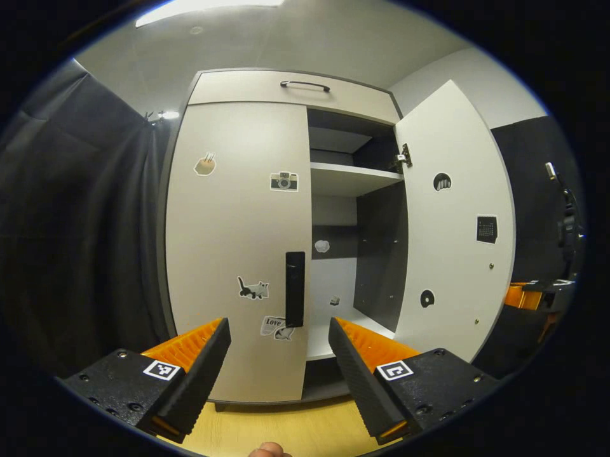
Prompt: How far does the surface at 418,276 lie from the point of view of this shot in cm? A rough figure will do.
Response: 39 cm

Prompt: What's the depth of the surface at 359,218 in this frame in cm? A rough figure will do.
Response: 71 cm

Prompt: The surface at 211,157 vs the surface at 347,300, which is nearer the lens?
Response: the surface at 211,157

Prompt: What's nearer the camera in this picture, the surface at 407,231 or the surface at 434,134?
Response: the surface at 434,134

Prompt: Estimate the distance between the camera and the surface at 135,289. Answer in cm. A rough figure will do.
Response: 67 cm

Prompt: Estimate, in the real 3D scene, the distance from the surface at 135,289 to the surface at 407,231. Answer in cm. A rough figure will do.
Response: 111 cm

